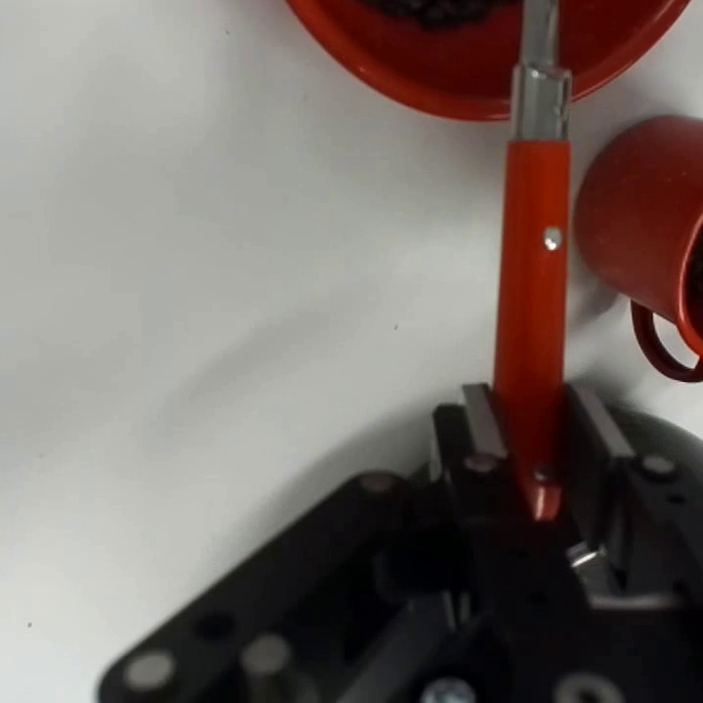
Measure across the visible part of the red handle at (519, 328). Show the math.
True size ~ 1.5 cm
Opposite edges: (496, 328), (563, 330)
Apparent size = sqrt((563 - 496)**2 + (330 - 328)**2) = 67 px
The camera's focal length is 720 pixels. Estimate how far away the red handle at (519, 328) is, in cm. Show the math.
Depth = focal length * true size / apparent size = 720 * 1.5 / 67 = 16.1 cm
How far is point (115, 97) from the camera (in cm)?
24.9
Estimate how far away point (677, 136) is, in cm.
28.4
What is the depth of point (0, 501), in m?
0.296
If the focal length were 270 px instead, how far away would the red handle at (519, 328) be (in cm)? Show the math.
Depth = focal length * true size / apparent size = 270 * 1.5 / 67 = 6.0 cm
